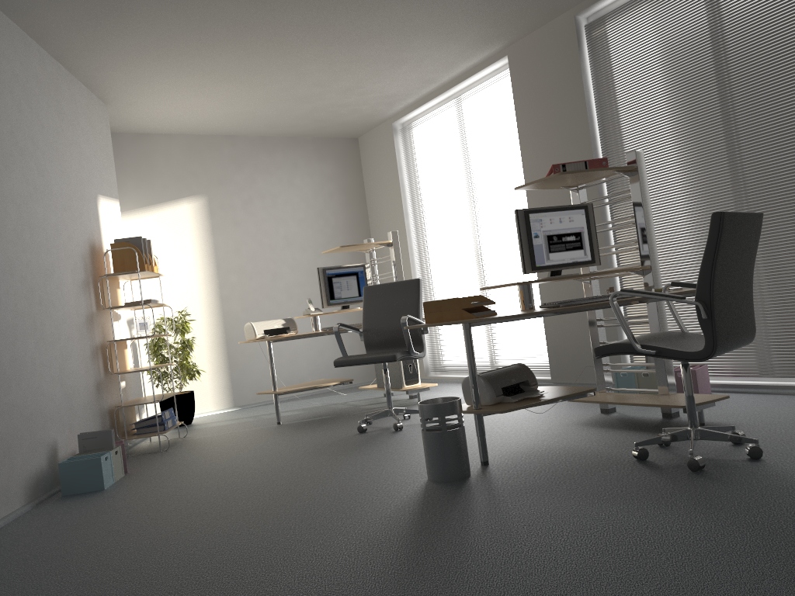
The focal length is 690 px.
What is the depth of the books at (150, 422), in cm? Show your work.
Edge pixels: (134, 429), (174, 412)
Real size ≈ 35.2 cm
Size in pixels = √((174 − 134)² + (429 − 412)²) = 43 px
Depth = focal length × real size / size in pixels = 690 × 35.2 / 43 = 564.8 cm
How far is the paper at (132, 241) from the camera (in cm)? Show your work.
Edge pixels: (114, 239), (147, 257)
Real size ≈ 30.0 cm
Size in pixels = √((147 − 114)² + (257 − 239)²) = 38 px
Depth = focal length × real size / size in pixels = 690 × 30.0 / 38 = 544.7 cm
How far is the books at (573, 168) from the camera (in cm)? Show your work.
Edge pixels: (548, 171), (608, 162)
Real size ≈ 36.4 cm
Size in pixels = √((608 − 548)² + (171 − 162)²) = 61 px
Depth = focal length × real size / size in pixels = 690 × 36.4 / 61 = 411.7 cm
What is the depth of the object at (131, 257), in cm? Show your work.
Edge pixels: (112, 266), (153, 266)
Real size ≈ 32.1 cm
Size in pixels = 153 − 112 = 41 px
Depth = focal length × real size / size in pixels = 690 × 32.1 / 41 = 540.2 cm
